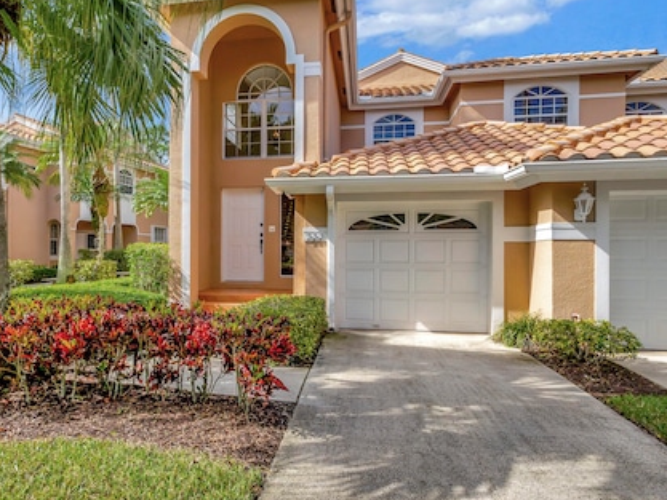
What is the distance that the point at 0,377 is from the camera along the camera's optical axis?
4.99 meters

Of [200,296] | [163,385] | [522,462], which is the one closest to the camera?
[522,462]

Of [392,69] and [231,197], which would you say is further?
[392,69]

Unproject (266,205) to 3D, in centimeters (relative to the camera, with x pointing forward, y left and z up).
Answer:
(1246, 185, 121)

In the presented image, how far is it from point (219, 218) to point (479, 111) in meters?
8.53

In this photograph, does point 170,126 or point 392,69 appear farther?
point 392,69

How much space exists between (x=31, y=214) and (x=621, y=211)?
2469 centimetres

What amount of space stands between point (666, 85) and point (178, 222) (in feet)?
52.0

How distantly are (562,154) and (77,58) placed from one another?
739cm

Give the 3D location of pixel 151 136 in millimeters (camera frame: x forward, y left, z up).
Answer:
(5597, 2289, 1423)

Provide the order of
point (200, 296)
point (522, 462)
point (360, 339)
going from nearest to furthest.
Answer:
point (522, 462) → point (360, 339) → point (200, 296)

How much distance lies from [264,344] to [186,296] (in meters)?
6.24

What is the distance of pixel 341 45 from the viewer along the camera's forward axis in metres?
12.9

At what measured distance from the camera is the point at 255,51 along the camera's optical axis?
12475 mm

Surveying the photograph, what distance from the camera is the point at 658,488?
4.08 m

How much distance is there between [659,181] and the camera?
28.6ft

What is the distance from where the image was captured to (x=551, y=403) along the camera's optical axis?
19.9 ft

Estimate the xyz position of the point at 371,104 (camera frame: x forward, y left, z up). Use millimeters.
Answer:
(16499, -1245, 5068)

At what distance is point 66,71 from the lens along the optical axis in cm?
530

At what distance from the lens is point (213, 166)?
40.5 feet

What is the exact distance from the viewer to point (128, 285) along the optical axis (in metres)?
12.6

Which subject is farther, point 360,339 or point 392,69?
point 392,69

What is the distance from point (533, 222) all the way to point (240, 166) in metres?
7.10
